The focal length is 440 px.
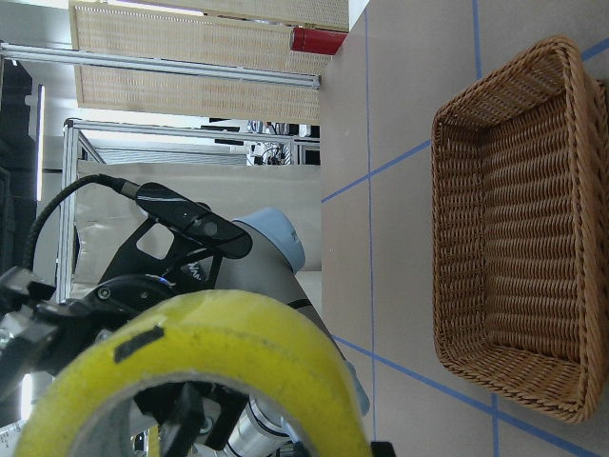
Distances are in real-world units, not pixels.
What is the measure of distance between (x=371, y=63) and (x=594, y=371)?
80.6 centimetres

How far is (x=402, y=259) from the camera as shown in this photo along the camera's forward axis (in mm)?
839

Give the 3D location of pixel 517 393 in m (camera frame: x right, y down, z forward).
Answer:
(0.215, 0.168, 0.443)

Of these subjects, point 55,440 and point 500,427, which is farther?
point 500,427

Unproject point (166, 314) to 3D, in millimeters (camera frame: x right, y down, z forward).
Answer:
(-42, 27, 133)

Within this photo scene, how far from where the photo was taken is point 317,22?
72.30 inches

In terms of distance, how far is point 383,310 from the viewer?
925 mm

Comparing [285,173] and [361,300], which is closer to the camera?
[361,300]

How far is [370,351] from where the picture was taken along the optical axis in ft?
3.231

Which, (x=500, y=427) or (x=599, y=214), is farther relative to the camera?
(x=500, y=427)

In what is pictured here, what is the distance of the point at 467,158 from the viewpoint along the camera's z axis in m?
0.587

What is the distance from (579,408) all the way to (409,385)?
45.2 centimetres

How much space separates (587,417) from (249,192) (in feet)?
5.453

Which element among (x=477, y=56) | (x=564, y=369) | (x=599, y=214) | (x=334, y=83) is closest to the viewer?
(x=599, y=214)

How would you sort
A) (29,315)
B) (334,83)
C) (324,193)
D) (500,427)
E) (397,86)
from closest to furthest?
(29,315), (500,427), (397,86), (334,83), (324,193)

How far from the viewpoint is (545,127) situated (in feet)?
1.563

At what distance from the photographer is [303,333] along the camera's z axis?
0.143m

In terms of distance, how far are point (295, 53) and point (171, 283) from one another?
1.680 m

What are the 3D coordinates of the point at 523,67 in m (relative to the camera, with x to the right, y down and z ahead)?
(0.220, -0.160, 0.439)

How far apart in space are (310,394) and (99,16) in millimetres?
1859

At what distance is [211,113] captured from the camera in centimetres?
187.0

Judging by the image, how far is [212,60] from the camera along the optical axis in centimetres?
176.1

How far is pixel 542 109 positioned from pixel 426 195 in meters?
0.283
